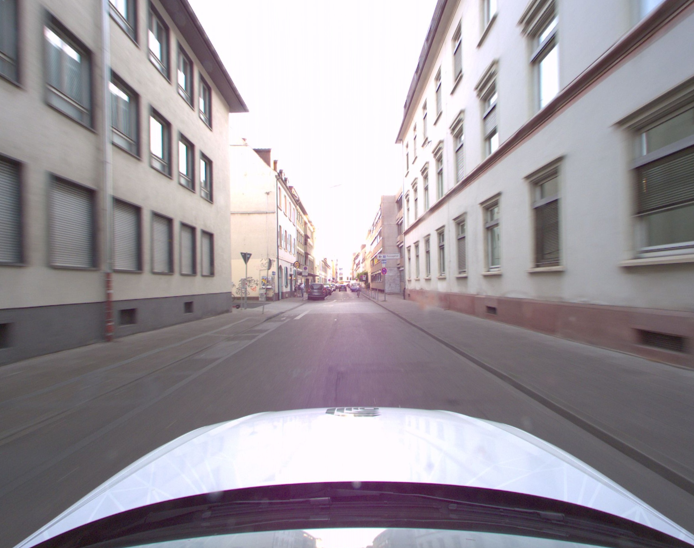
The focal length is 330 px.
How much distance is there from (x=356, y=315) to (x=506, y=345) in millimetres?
9330

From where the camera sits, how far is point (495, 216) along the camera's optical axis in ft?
40.3

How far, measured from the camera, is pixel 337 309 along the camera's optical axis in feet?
64.3

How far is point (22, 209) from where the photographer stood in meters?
6.50

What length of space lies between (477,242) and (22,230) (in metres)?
13.2

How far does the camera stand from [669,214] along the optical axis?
612cm

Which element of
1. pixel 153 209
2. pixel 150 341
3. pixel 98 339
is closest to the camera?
pixel 98 339

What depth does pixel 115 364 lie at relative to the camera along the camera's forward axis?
6.61m

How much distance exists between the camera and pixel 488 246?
1221 centimetres

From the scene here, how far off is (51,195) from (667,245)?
11935 millimetres

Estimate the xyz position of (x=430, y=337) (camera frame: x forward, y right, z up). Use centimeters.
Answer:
(941, 242, -182)

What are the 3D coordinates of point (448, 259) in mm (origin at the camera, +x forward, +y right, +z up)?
(16502, 5137, 708)

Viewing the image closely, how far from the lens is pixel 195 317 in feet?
44.6

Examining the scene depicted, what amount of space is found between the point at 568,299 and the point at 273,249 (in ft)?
83.1

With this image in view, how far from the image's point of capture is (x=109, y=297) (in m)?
8.51

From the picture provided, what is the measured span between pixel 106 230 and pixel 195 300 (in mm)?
5549

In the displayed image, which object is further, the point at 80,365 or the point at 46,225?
the point at 46,225

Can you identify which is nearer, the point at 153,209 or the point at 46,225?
the point at 46,225

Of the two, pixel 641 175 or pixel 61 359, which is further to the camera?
pixel 61 359

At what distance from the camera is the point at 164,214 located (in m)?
11.4

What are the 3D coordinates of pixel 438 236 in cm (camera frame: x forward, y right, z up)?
(1836, 515, 204)

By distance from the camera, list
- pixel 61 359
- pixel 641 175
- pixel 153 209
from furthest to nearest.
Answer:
pixel 153 209, pixel 61 359, pixel 641 175

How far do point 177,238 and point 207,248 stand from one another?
120 inches
